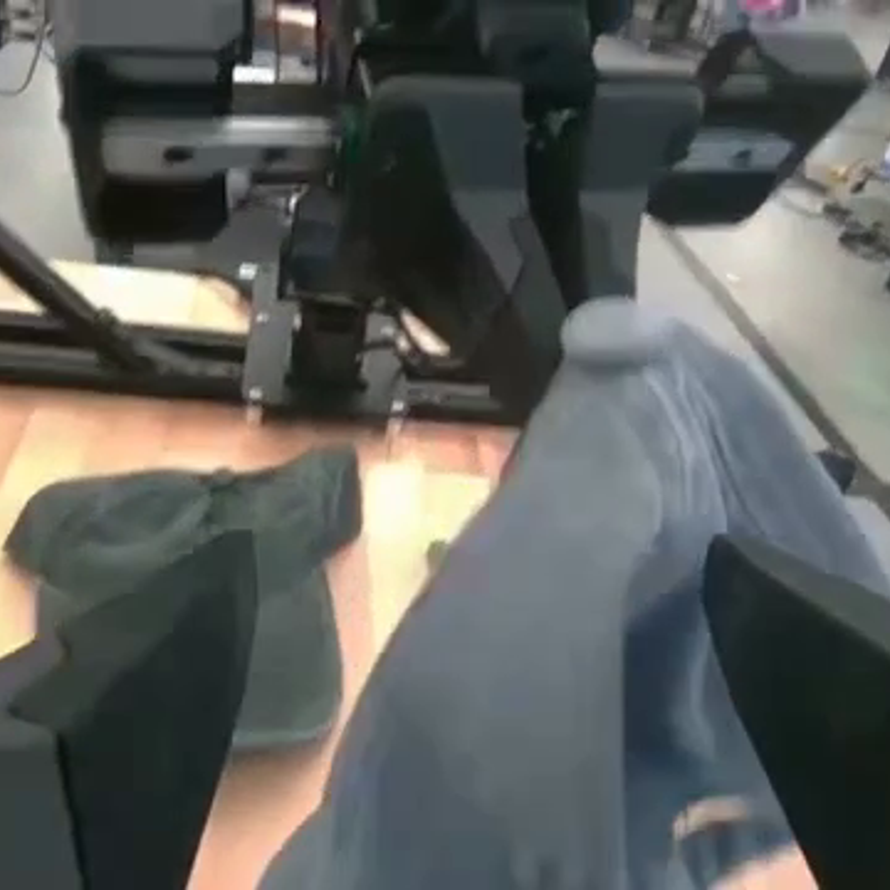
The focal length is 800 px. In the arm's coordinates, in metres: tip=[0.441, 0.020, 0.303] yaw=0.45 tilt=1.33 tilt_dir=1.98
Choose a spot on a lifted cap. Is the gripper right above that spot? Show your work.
Lifted cap: at (609, 569)
Spot straight below the gripper: (488, 582)
Offset right in the picture ≈ 0.014 m
Offset up in the picture ≈ -0.002 m
Picture right, in the arm's axes = (cos(yaw), sin(yaw)) = (cos(0.45), sin(0.45)) = (0.900, 0.435)
Picture up, in the arm's axes = (-sin(yaw), cos(yaw)) = (-0.435, 0.900)
Move = offset right · picture right + offset up · picture up = 0.014 · (0.900, 0.435) + (-0.002) · (-0.435, 0.900) = (0.013, 0.004) m
Target = tip + move = (0.441, 0.020) + (0.013, 0.004) = (0.454, 0.024) m
Distance to move = √(0.013² + 0.004²) = 0.014 m
Lined up (within 0.02 m)? 0.014 < 0.02, so yes
